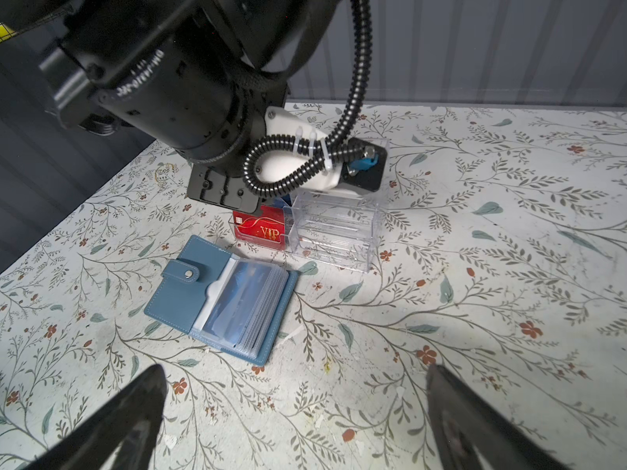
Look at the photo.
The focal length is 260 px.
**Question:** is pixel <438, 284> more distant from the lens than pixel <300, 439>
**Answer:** Yes

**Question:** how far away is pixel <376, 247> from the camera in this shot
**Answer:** Approx. 32.7 cm

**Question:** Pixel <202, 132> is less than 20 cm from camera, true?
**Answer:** Yes

